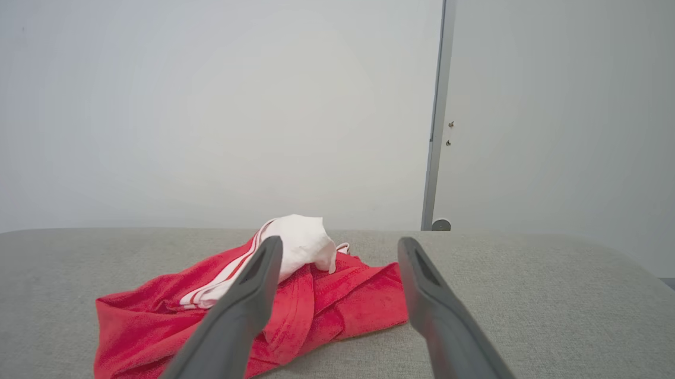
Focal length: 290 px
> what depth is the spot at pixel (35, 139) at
24.8 in.
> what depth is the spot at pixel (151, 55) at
23.0 in.
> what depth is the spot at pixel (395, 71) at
22.8 in.
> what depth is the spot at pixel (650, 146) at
23.4 in.
